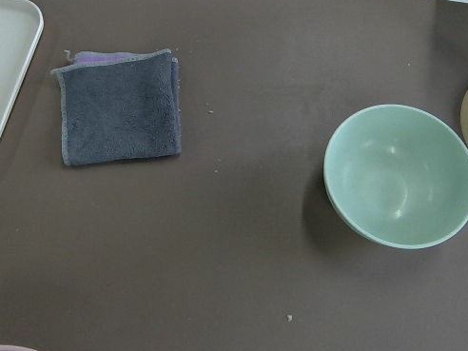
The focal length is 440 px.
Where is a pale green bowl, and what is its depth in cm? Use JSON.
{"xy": [399, 174], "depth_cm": 43.6}
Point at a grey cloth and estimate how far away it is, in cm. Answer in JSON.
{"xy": [119, 96], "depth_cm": 47.6}
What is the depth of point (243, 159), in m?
0.46
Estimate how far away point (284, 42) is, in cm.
50.4
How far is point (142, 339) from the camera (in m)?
0.40
